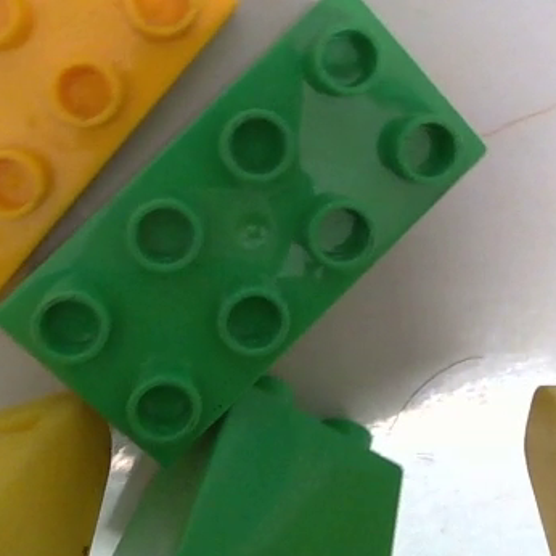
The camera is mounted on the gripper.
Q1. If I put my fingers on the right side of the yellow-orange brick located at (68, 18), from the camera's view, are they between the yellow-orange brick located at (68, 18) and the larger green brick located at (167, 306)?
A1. yes

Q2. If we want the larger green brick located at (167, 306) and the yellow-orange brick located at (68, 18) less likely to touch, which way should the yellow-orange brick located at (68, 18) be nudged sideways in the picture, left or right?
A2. left

